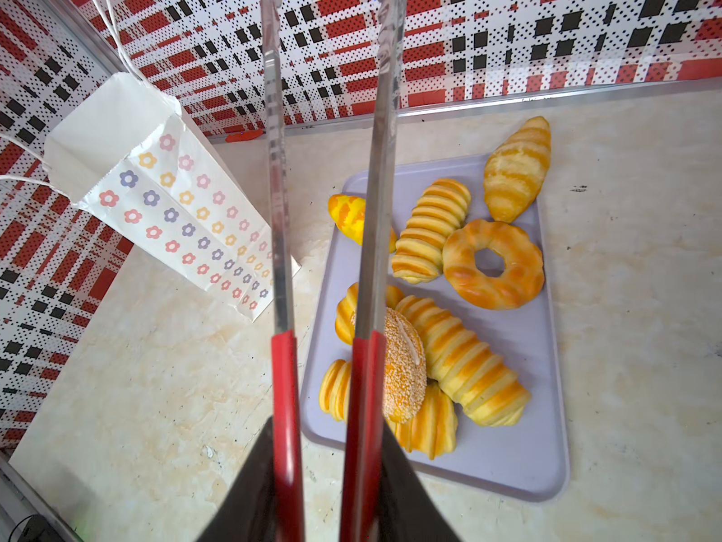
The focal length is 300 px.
- Assuming x increases rightward, does the croissant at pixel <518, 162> have a larger x-coordinate than the image's centre pixel?
[A] yes [B] no
- A
- In a right-to-left scan of the image, is the lilac tray at pixel <512, 461> met after or before the midpoint?
[A] after [B] before
- B
